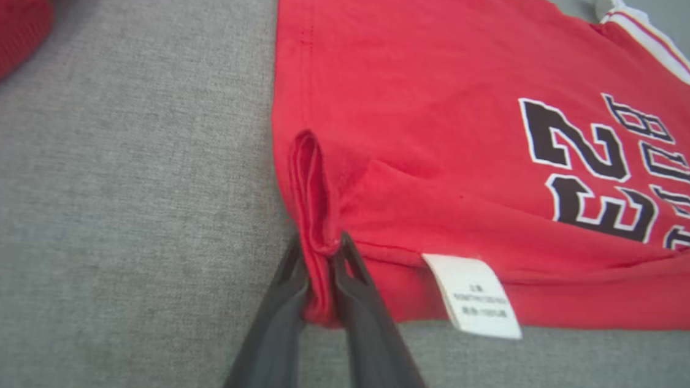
Taking 10 inches as the threshold, is the point at (522,312) beyond it from the camera? Reply YES or NO.
NO

Tell me the distance from the viewpoint to the point at (582,225). Give it in inches. Leave out the unit.
6.4

The point at (522,312) to the point at (524,247), how far in inches? Leave out the unit.
1.2

